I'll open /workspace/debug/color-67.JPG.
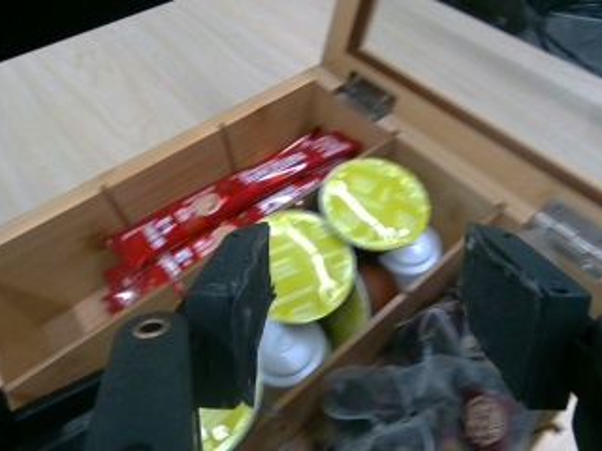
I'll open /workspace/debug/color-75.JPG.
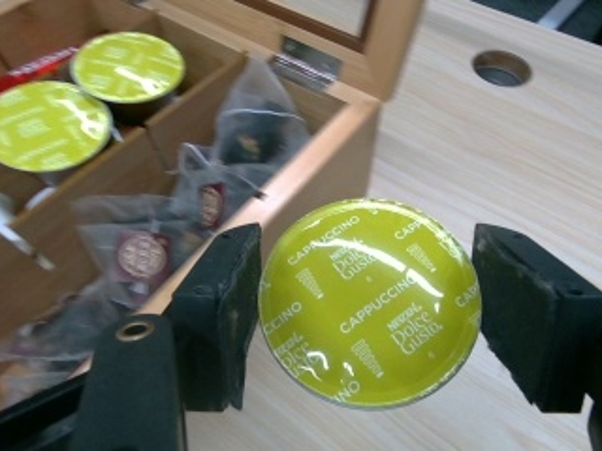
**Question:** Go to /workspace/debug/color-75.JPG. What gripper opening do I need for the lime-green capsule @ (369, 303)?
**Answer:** 4.8 cm

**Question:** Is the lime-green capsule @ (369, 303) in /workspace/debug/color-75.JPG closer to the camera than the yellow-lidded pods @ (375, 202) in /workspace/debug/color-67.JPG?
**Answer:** yes

